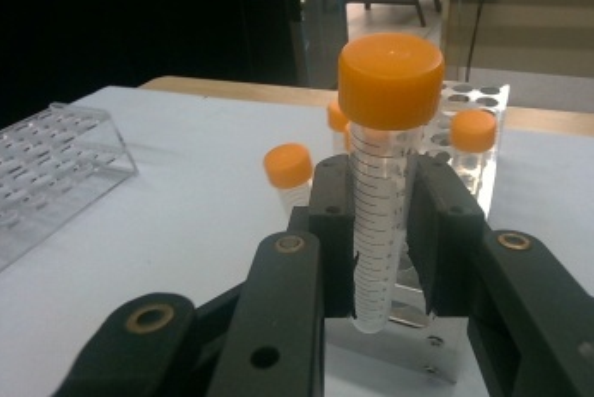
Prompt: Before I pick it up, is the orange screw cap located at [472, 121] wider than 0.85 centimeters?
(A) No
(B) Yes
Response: B

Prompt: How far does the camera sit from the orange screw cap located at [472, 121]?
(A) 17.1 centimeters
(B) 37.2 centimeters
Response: A

